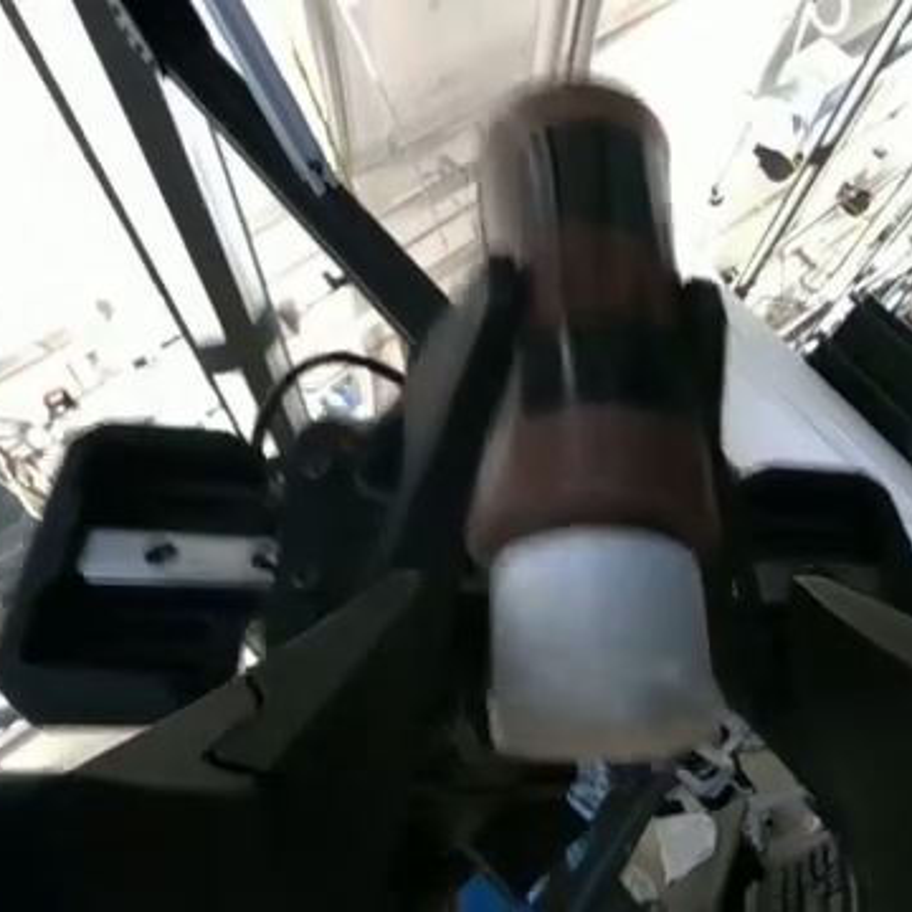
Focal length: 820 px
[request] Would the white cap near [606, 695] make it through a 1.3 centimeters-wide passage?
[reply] No.
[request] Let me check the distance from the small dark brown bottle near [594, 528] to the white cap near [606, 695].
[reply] 1.9 centimeters.
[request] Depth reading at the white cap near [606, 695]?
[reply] 8.8 centimeters.
